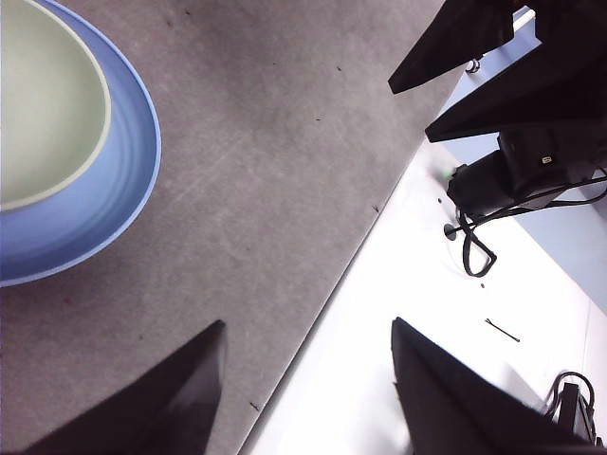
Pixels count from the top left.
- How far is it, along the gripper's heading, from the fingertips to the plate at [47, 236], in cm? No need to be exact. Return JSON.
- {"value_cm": 11}
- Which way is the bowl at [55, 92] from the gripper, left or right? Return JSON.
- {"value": "left"}
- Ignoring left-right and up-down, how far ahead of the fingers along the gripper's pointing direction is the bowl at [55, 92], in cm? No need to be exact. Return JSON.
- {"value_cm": 17}
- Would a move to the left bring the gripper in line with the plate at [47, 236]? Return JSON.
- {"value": true}
